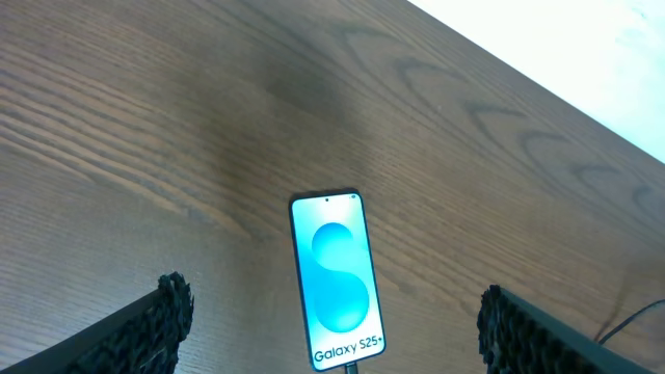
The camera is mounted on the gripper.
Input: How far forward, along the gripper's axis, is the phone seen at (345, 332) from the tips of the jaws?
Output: About 5.9 inches.
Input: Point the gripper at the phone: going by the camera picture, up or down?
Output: Down.
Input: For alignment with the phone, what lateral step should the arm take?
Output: 0.4 inches right.
